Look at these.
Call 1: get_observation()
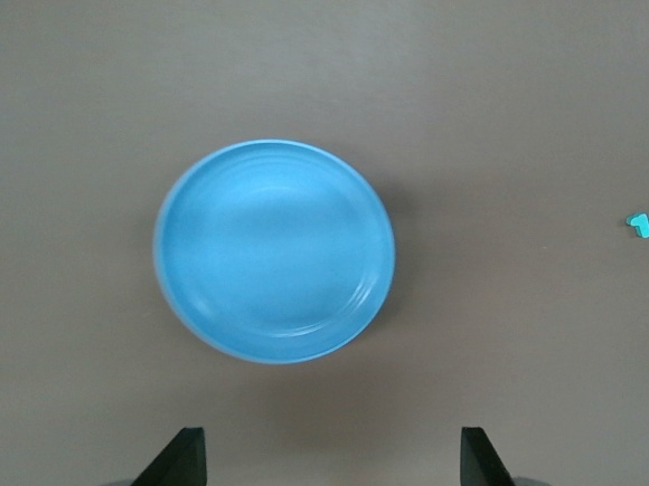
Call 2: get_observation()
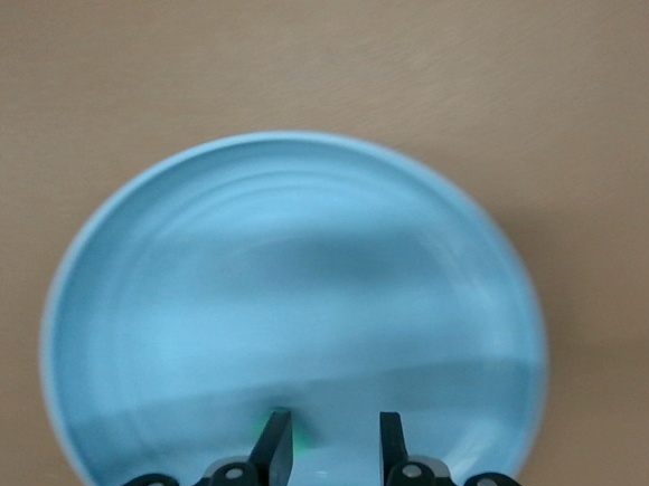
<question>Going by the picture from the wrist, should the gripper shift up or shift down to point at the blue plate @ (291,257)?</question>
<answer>up</answer>
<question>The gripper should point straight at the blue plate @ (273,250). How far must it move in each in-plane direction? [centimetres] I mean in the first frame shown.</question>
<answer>left 6.7 cm / up 6.4 cm</answer>
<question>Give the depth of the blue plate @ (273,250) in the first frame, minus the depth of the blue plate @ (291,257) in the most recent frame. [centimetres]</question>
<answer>20.1 cm</answer>
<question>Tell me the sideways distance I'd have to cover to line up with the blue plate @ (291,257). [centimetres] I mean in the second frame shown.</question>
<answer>left 1.8 cm</answer>
